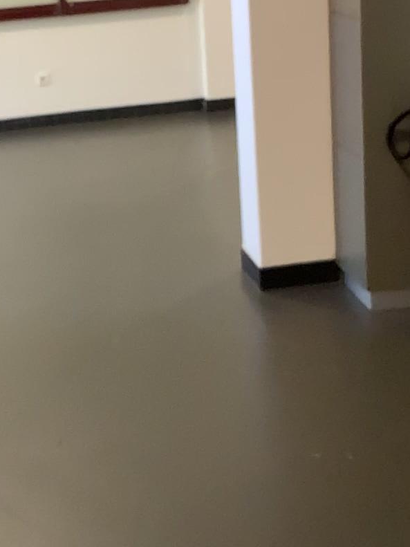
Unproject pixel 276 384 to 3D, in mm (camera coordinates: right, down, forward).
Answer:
(227, 355, 3674)

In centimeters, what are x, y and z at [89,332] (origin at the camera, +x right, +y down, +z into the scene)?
(-43, 22, 416)

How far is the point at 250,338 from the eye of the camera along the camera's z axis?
4061 millimetres

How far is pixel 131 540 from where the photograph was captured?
2.84 m

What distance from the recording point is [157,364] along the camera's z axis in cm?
387

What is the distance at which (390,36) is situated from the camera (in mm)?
4021

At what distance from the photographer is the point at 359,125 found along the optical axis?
4222 mm

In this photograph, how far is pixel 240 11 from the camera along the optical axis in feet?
13.7

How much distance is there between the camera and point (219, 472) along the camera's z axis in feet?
10.3

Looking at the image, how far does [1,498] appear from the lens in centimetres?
305

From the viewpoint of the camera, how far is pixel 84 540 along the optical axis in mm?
2850
